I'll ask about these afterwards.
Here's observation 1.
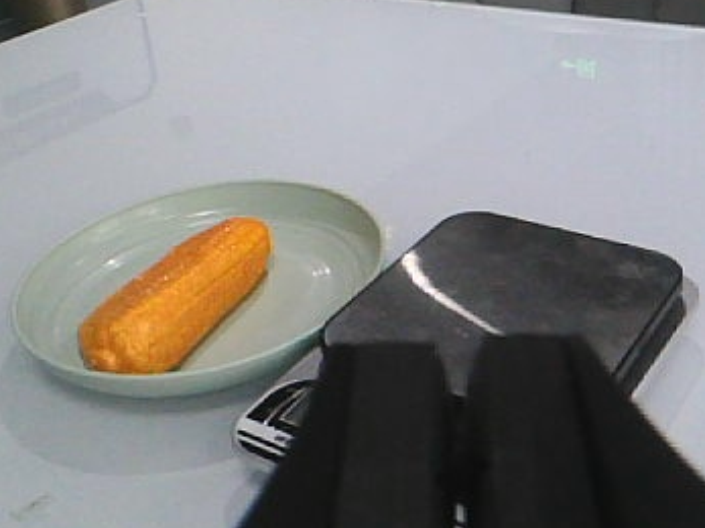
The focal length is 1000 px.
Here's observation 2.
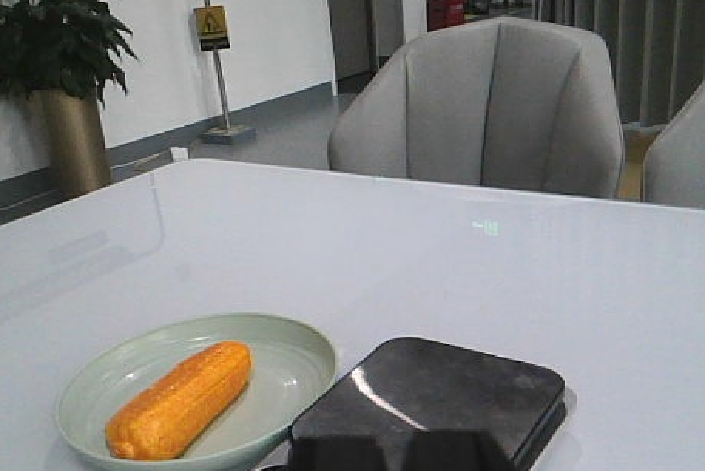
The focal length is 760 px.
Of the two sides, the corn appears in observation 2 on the left.
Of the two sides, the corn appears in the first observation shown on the left.
